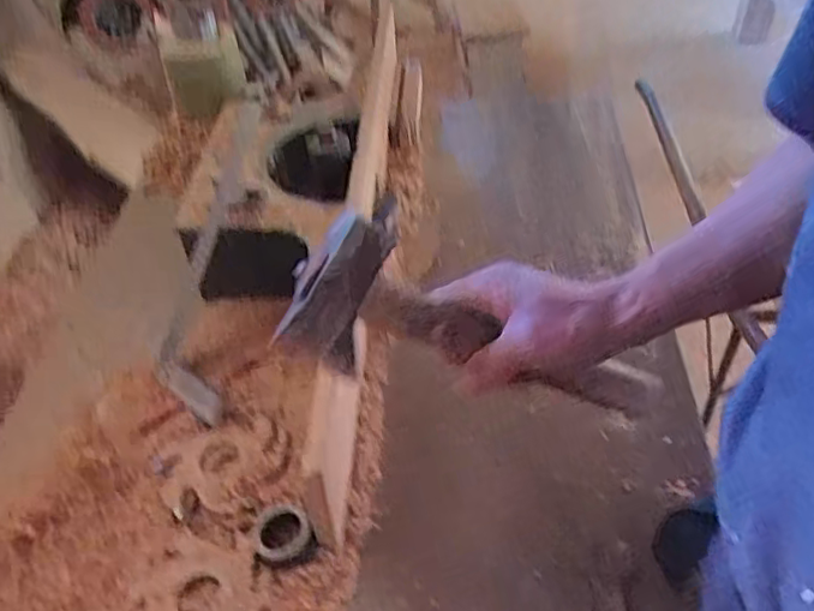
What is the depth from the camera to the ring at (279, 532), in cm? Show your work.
Opposite edges: (281, 504), (281, 566)
Actual span across the view ≈ 5.1 cm
Span in pixels = 566 − 504 = 62 px
Focal length ≈ 740 px
Depth = focal length × actual span / span in pixels = 740 × 5.1 / 62 = 60.9 cm
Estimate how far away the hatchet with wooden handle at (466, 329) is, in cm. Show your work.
Opposite edges: (339, 214), (635, 417)
Actual span across the view ≈ 24.2 cm
Span in pixels = √((635 − 339)² + (417 − 214)²) = 359 px
Depth = focal length × actual span / span in pixels = 740 × 24.2 / 359 = 49.9 cm
